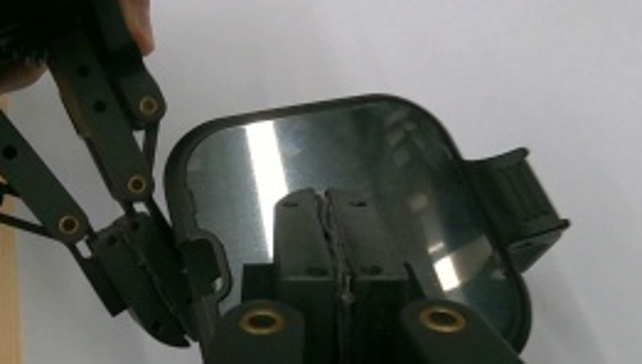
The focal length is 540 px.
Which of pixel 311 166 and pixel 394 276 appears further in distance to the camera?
pixel 311 166

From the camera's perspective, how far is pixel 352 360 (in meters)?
0.079

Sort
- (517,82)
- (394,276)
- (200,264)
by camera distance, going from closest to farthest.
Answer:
(394,276) < (200,264) < (517,82)

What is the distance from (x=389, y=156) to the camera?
0.127 metres

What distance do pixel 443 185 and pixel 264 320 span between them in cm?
6.5

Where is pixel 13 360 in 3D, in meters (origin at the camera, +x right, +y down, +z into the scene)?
(-0.135, 0.078, 0.221)

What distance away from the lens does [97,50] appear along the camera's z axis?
142mm

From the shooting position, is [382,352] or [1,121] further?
[1,121]

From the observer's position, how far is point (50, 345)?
0.209 m

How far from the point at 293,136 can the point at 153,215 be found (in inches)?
1.96

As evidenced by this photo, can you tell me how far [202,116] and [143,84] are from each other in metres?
0.108

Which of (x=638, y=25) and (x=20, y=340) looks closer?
(x=20, y=340)

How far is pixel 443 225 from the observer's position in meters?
0.124

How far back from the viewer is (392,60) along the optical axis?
0.860ft

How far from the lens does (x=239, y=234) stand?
11.9 centimetres

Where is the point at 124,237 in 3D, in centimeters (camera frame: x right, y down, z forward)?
(-5.3, 1.5, 14.1)

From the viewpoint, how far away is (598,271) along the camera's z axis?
21.6 cm

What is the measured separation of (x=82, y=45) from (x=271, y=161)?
0.062 metres

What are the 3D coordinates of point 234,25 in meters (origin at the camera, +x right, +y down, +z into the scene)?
(-0.045, -0.081, 0.276)

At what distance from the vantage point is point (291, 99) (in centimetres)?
25.5

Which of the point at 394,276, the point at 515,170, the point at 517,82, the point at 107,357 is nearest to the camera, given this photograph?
the point at 394,276

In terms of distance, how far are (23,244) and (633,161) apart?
0.873 ft
